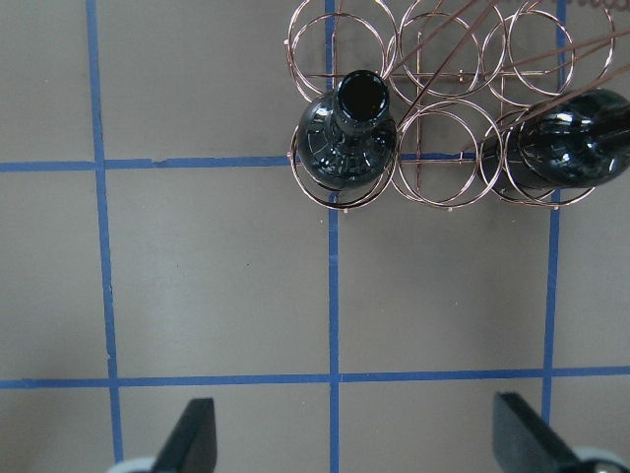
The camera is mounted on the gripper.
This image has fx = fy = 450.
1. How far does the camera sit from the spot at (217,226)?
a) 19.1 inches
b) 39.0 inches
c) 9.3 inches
a
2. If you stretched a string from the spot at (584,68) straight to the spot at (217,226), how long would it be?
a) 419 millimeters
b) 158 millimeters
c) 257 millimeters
a
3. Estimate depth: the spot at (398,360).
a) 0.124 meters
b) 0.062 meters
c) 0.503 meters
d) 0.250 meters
c
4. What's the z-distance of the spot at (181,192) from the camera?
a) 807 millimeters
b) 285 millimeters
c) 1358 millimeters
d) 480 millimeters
d
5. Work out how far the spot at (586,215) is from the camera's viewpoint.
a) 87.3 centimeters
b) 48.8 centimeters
b
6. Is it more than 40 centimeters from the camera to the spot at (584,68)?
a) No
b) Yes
b
